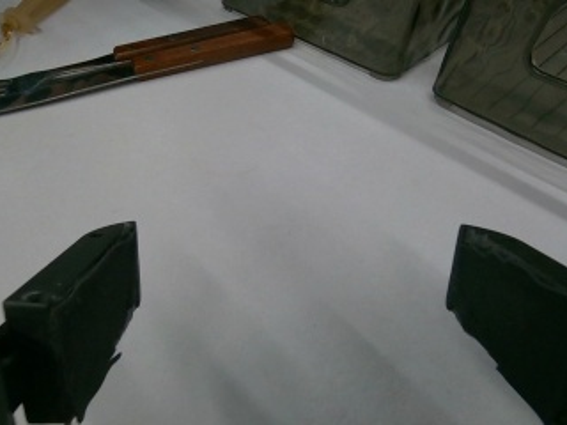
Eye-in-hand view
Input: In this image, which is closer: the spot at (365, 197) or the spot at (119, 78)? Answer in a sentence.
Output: Of the spot at (365, 197) and the spot at (119, 78), nearest the camera position is the spot at (365, 197).
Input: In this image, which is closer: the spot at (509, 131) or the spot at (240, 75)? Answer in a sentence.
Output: Of the spot at (509, 131) and the spot at (240, 75), nearest the camera position is the spot at (509, 131).
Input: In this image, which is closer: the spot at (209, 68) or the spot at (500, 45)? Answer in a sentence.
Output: Of the spot at (209, 68) and the spot at (500, 45), nearest the camera position is the spot at (500, 45).
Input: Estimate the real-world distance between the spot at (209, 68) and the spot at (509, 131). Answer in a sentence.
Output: Between the spot at (209, 68) and the spot at (509, 131), the distance is 0.161 m.
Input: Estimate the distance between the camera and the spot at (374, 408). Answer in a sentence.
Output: Relative to the camera, the spot at (374, 408) sits at a depth of 0.111 m.
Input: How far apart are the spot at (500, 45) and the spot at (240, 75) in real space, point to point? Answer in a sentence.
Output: distance from the spot at (500, 45) to the spot at (240, 75) is roughly 0.128 m
